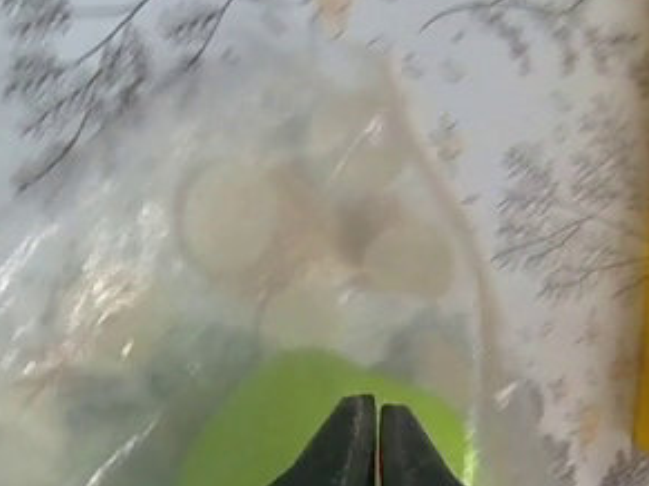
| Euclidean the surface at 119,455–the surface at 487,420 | 142 mm |
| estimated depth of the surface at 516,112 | 304 mm |
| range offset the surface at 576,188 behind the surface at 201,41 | 95 mm |
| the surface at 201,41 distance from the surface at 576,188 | 161 mm |
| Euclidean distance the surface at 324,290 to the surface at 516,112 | 98 mm |
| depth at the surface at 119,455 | 230 mm |
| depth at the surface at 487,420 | 314 mm |
